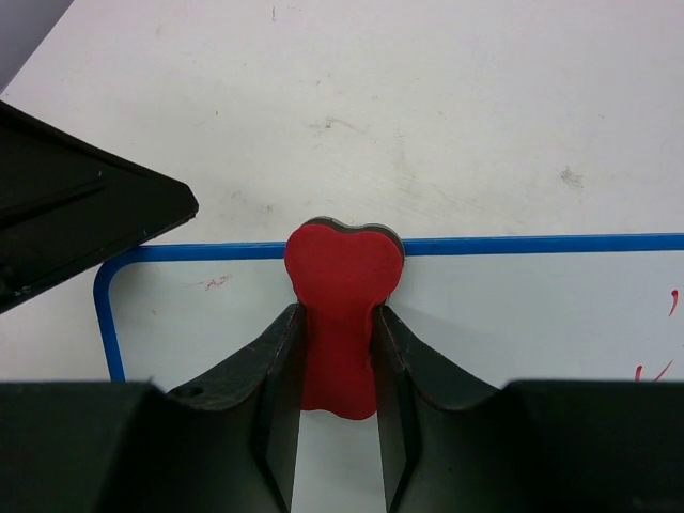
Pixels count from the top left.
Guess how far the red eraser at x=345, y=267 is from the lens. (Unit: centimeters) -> ~13 cm.
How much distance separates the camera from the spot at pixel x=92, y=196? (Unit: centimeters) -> ~14 cm.
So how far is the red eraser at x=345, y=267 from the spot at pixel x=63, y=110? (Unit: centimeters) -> ~35 cm.
